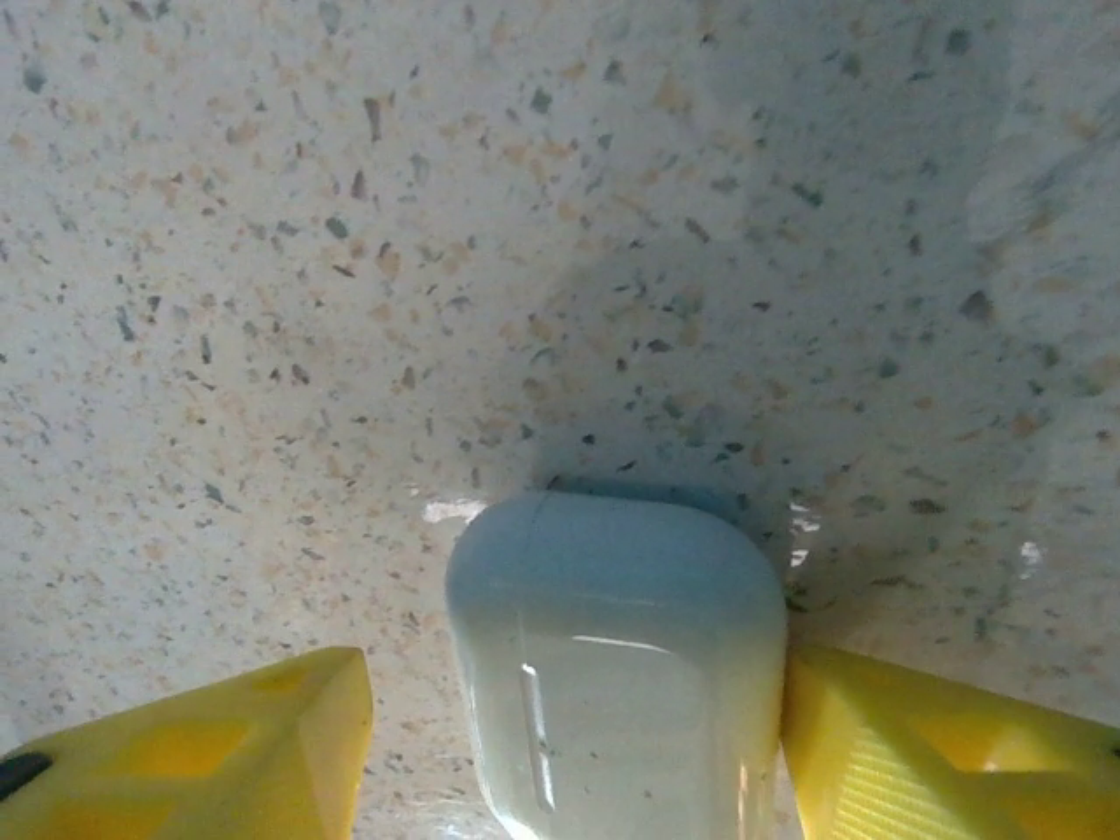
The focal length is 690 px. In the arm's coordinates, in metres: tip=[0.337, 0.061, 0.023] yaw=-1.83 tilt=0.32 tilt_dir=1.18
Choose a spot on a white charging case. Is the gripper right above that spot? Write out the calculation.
White charging case: at (611, 674)
Where the gripper would land: (572, 681)
Error right in the picture ≈ 0.007 m
Error up in the picture ≈ 0.006 m
Picture right, in the arm's axes = (cos(yaw), sin(yaw)) = (cos(-1.83), sin(-1.83)) = (-0.256, -0.967)
Picture up, in the arm's axes = (-sin(yaw), cos(yaw)) = (0.967, -0.256)
Move = error right × picture right + error up × picture up = 0.007 × (-0.256, -0.967) + 0.006 × (0.967, -0.256) = (0.004, -0.008) m
Goal = tip + move = (0.337, 0.061) + (0.004, -0.008) = (0.341, 0.053) m
Length of the move = √(0.004² + (-0.008)²) = 0.009 m
Lined up (within 0.02 m)? 0.009 < 0.02, so yes
